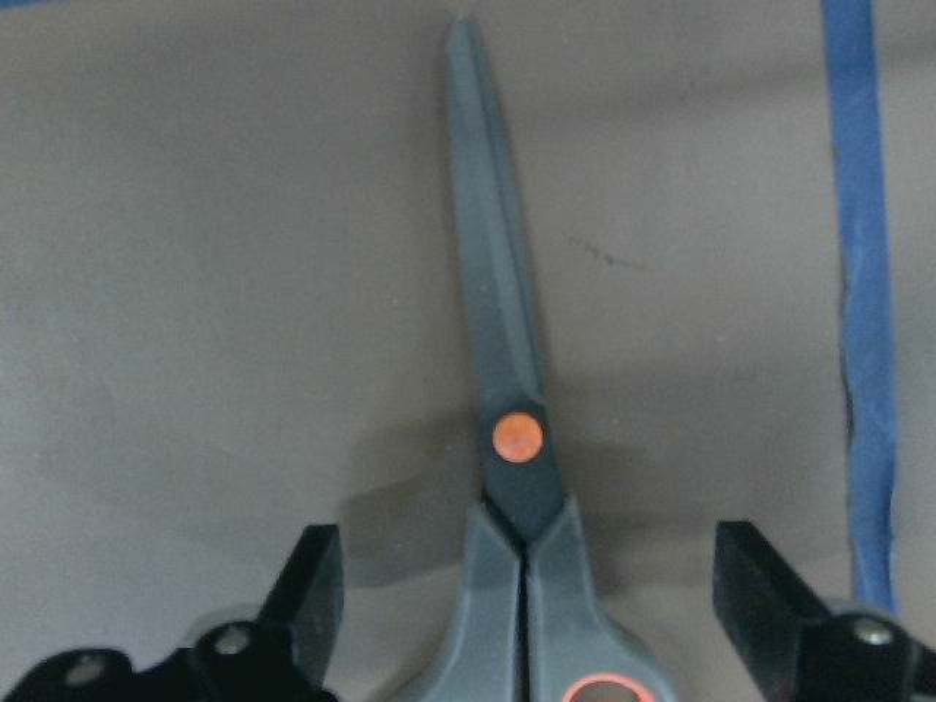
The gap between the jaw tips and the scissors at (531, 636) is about 1.0 cm.
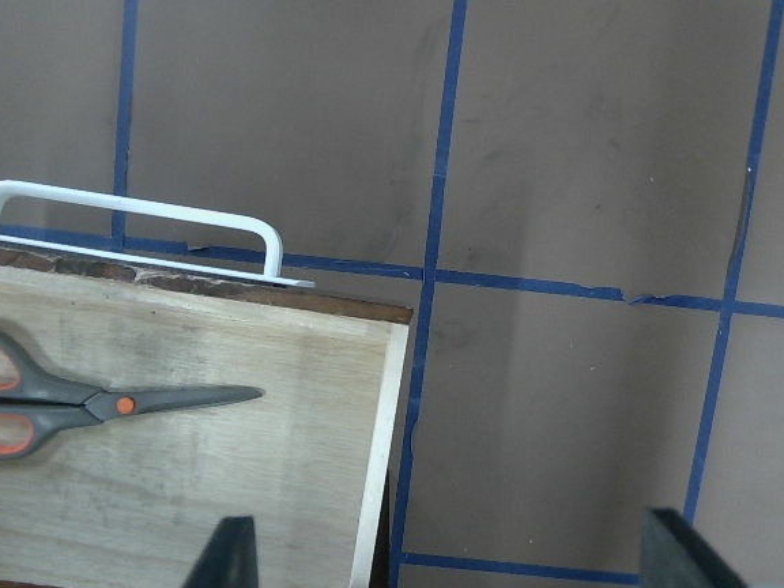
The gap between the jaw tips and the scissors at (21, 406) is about 30.3 cm.
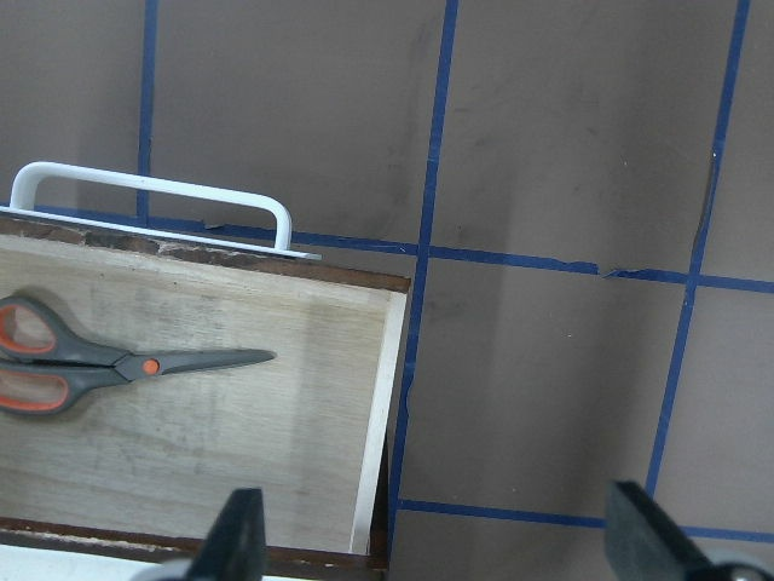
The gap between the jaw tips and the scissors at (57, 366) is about 29.9 cm.
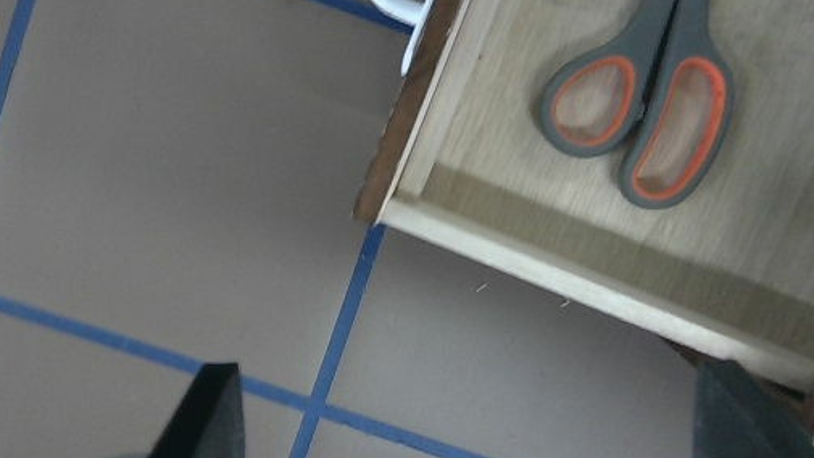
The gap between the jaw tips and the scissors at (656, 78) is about 22.6 cm.
